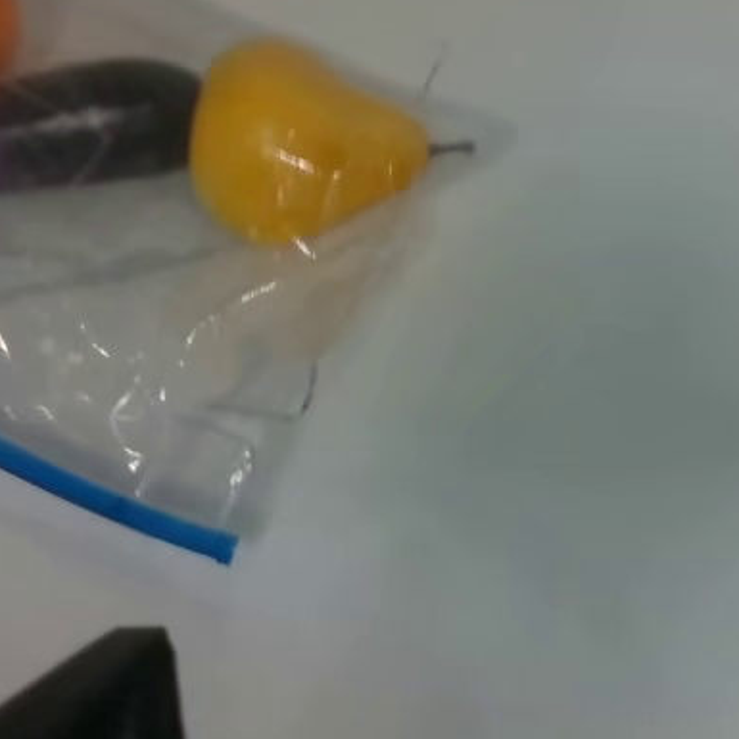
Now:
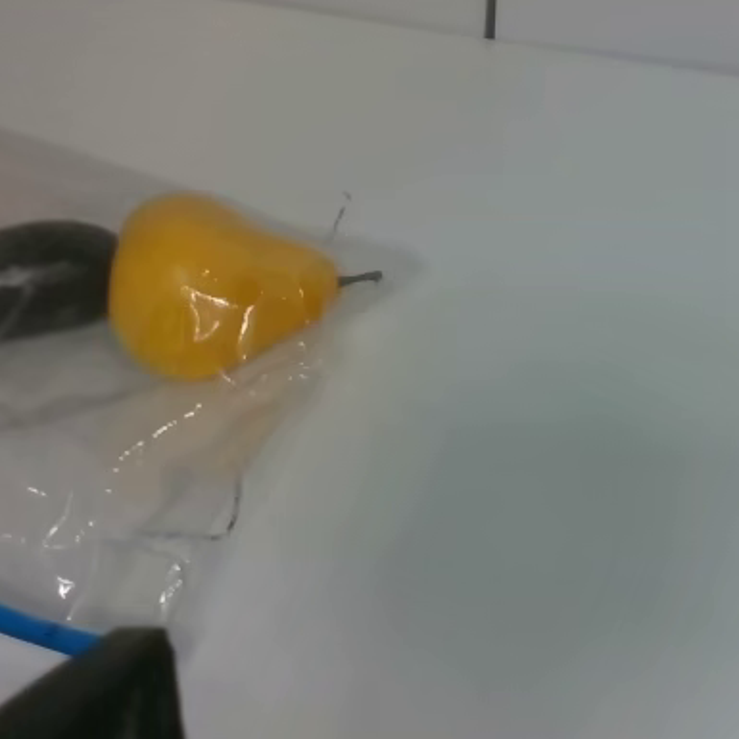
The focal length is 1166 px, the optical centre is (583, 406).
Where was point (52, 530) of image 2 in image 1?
[122, 401]
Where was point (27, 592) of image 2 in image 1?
[96, 459]
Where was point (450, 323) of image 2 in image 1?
[544, 203]
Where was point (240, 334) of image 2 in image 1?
[325, 202]
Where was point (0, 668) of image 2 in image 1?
[65, 540]
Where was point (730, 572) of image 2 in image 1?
out of view
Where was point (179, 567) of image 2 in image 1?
[249, 452]
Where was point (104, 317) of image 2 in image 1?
[185, 168]
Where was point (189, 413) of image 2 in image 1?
[267, 286]
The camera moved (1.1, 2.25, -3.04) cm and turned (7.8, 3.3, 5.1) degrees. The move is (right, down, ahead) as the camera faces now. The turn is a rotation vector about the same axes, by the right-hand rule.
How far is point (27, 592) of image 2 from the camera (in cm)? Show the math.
Match in image 1: (96, 459)
Lens distortion: small
Corrected for the turn = (96, 459) rotated by (-7.8, -3.3, -5.1) degrees = (19, 672)
Parallax in y = 672 − 592 = 80 px
Pixels from centre = 672 − 406 = 266 px
Depth = (focal length × move down − pixels from centre × move ahead) ÷ parallax = (1166 × 2.25 − 266 × (-3.04)) ÷ 80 = (2623.5 − (-808.64)) ÷ 80 = 3432.14 ÷ 80 = 42.9 cm
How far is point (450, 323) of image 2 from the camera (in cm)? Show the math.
Match in image 1: (544, 203)
Lens distortion: small
Corrected for the turn = (544, 203) rotated by (-7.8, -3.3, -5.1) degrees = (467, 370)
Parallax in y = 370 − 323 = 47 px
Pixels from centre = 370 − 406 = -36 px
Depth = (focal length × move down − pixels from centre × move ahead) ÷ parallax = (1166 × 2.25 − (-36) × (-3.04)) ÷ 47 = (2623.5 − 109.44) ÷ 47 = 2514.06 ÷ 47 = 53.5 cm
